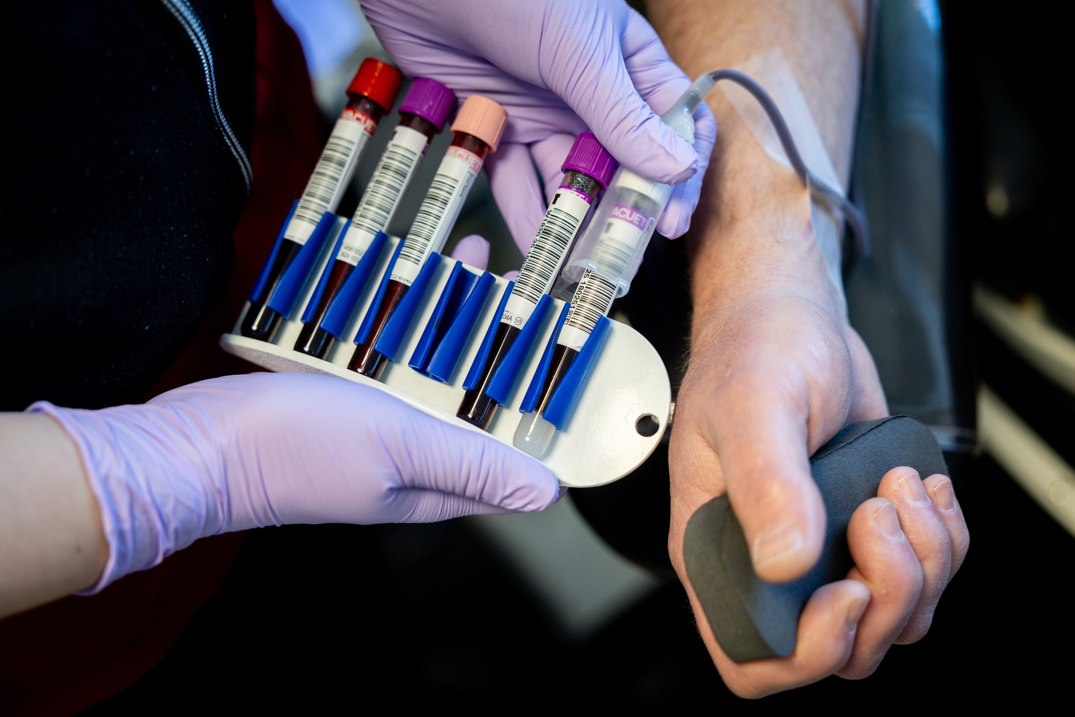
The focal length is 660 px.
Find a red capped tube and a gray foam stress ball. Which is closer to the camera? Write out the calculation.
Red capped tube: at (328, 180), depth ≈ 26.8 cm
Gray foam stress ball: at (843, 491), depth ≈ 21.7 cm
Compare the depths: 21.7 < 26.8
Closer: gray foam stress ball
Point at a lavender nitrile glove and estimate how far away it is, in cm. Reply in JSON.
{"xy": [282, 463], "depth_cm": 22.5}
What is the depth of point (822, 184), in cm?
30.3
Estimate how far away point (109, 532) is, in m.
0.189
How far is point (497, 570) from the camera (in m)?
0.295
